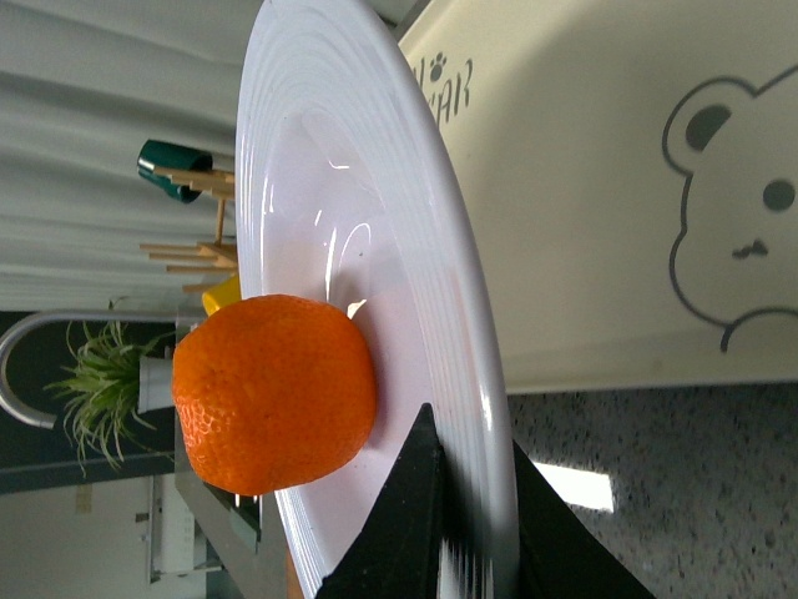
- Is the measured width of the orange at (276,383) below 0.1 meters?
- Yes.
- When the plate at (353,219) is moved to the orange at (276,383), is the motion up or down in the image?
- Down.
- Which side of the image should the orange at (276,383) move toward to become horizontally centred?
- Right.
